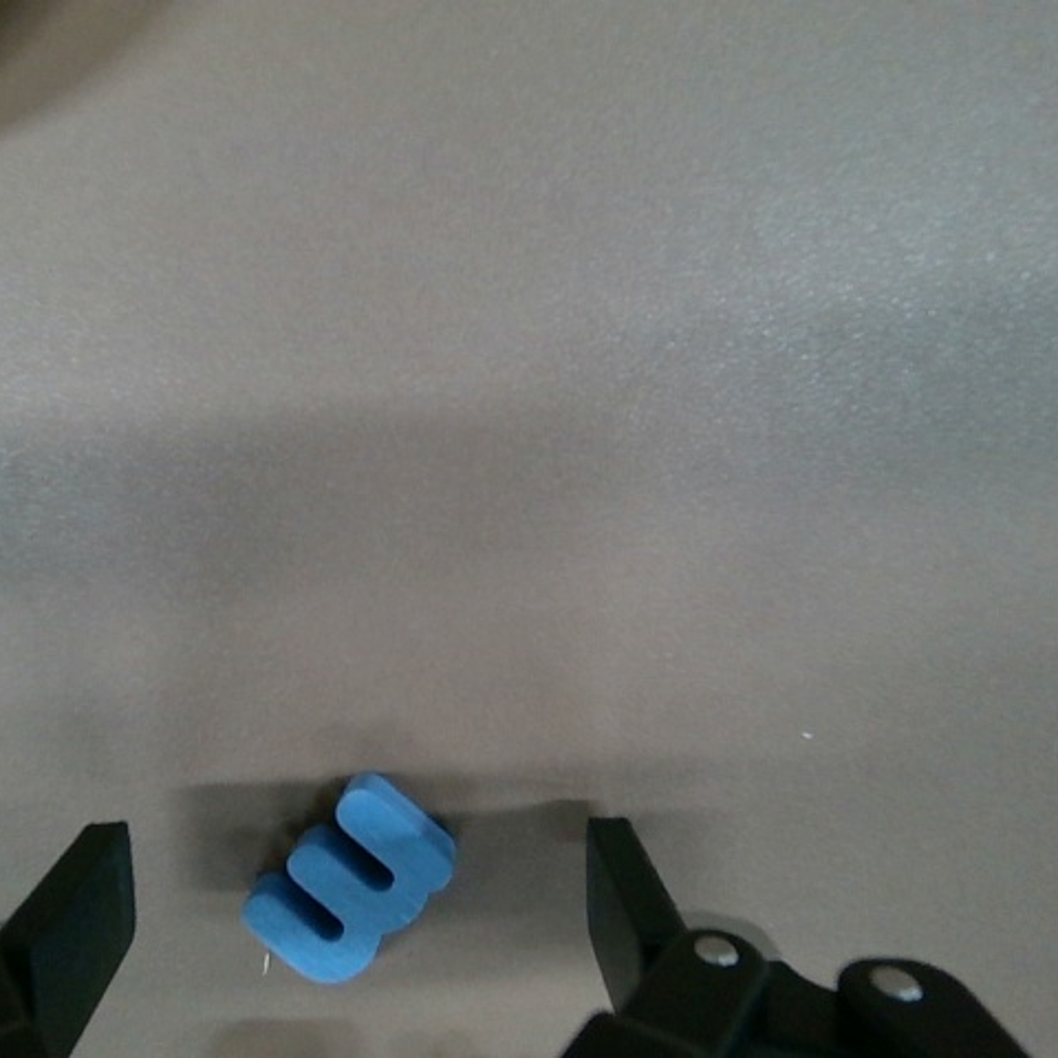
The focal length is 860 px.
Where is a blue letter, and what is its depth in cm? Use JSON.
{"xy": [349, 878], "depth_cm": 15.1}
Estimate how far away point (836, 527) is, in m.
0.14
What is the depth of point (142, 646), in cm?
15.6
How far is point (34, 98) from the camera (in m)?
0.14
